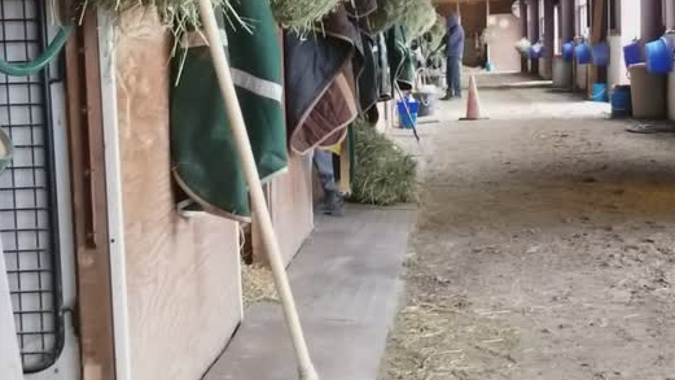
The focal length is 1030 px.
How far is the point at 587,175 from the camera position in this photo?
676cm

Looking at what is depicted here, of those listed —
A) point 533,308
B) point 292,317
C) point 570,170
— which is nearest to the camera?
point 292,317

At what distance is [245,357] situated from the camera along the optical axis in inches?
113

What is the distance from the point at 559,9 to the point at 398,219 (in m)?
16.1

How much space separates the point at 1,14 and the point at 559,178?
5227 millimetres

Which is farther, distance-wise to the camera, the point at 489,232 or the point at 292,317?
the point at 489,232

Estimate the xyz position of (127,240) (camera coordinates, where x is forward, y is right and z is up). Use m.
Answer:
(2.07, -0.42, -0.10)

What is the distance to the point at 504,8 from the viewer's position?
29663mm

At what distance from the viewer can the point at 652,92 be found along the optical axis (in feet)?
36.3

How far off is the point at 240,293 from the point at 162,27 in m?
1.13

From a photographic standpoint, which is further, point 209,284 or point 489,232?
point 489,232

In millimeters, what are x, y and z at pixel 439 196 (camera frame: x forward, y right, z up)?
(6091, 603, -38)

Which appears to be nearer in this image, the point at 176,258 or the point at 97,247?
the point at 97,247

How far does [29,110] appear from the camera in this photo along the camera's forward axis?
6.39 feet

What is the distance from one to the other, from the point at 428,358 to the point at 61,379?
1.28 metres

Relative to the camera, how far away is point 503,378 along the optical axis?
285cm

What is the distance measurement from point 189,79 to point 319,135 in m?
1.47

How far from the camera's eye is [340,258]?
4263 mm

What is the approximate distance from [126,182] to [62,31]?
36 cm

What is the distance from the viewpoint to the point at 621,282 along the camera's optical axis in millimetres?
3910

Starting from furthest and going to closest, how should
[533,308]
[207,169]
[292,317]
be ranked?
[533,308] > [207,169] > [292,317]

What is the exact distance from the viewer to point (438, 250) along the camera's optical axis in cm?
453

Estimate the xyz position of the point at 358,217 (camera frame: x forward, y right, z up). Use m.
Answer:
(5.22, 0.10, -0.14)
